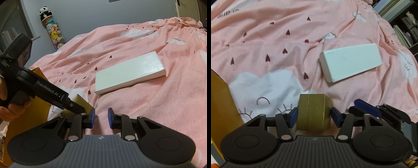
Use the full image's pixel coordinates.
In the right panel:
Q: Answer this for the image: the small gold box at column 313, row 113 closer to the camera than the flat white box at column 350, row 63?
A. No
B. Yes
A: B
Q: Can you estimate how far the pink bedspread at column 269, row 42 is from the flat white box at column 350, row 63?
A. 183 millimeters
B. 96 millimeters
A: A
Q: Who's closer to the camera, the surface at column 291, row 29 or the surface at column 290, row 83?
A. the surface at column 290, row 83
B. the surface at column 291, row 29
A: A
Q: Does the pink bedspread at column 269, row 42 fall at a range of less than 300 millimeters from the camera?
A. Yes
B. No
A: A
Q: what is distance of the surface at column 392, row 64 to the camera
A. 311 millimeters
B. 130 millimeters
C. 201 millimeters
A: C
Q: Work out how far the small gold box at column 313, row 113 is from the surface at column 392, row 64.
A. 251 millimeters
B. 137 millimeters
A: A
